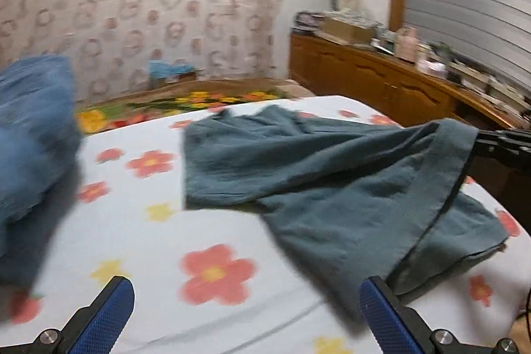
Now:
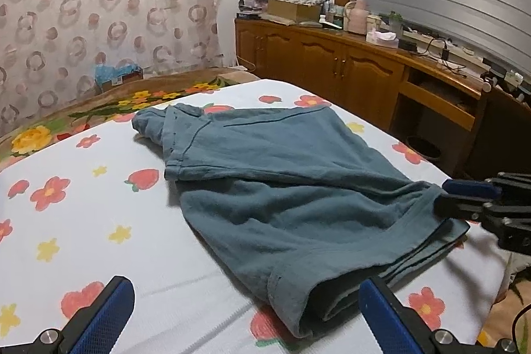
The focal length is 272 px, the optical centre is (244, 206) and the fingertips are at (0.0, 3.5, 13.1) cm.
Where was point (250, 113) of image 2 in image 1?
[336, 123]
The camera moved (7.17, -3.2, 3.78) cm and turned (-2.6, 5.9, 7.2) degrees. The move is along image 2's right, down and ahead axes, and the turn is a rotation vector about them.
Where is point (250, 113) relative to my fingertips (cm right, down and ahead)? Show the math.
Match in image 1: (336, 123)
Lens distortion: too large to triangulate
Estimated depth ≈ 32.8 cm
Right of the camera ≈ 0.8 cm
Down from the camera ≈ -11.7 cm
From the fingertips = (right, down, depth) - fingertips = (0.8, -11.7, 32.8) - (0.0, 3.5, 13.1) = (0.8, -15.2, 19.7) cm
Would the fingertips close on that exact spot? no
